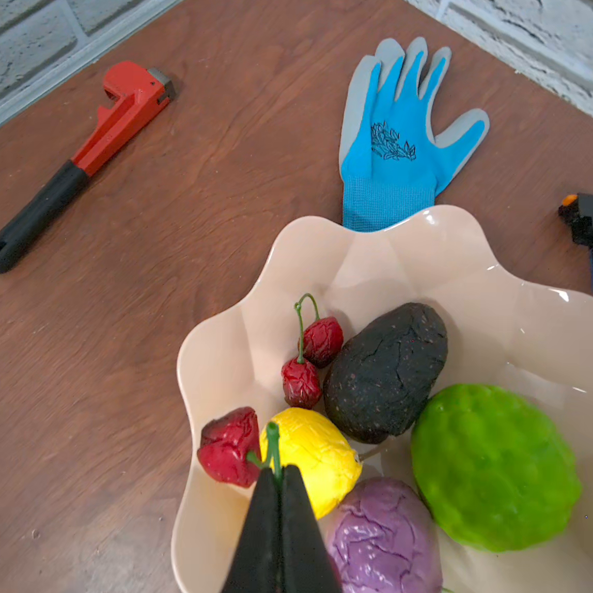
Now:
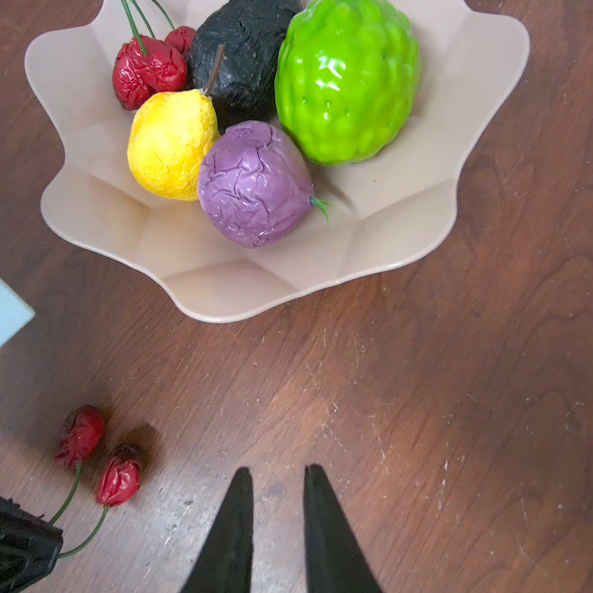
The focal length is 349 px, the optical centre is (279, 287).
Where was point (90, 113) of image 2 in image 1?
[223, 400]
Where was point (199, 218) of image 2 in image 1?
hidden
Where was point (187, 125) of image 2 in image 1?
[336, 491]
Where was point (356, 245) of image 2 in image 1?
out of view
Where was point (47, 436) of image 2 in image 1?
out of view
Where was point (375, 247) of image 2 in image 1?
out of view
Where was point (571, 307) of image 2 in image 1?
out of view
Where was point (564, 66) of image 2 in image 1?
out of view
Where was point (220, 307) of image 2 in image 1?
out of view
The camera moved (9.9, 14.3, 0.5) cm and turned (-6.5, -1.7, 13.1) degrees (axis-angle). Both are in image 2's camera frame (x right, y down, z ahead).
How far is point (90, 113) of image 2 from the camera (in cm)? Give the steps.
Same point in image 1: (223, 400)
Lens distortion: small, but non-square pixels can throw off triangulation
Depth ≈ 21.0 cm
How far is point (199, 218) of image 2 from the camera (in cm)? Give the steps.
Same point in image 1: hidden, so can't triangulate
Depth ≈ 21.5 cm
